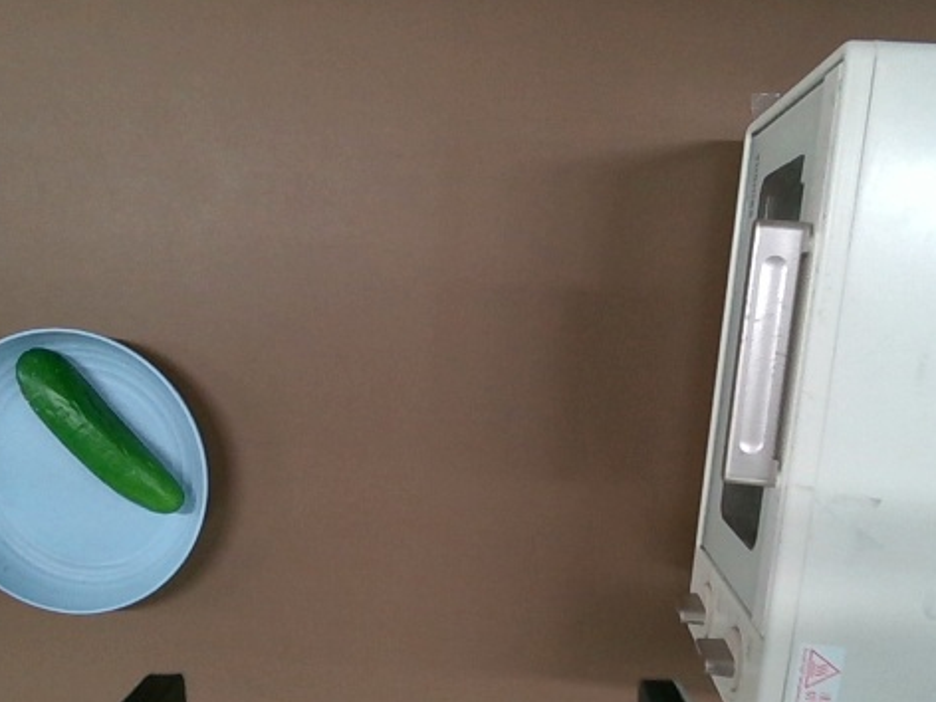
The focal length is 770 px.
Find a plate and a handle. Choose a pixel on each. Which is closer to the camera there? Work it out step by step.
Plate: at (26, 514), depth ~ 61.6 cm
Handle: at (780, 242), depth ~ 37.6 cm
Comparison: 37.6 < 61.6
Closer: handle
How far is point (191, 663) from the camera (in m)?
0.63
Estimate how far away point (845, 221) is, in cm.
35.7
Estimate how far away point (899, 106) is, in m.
0.35
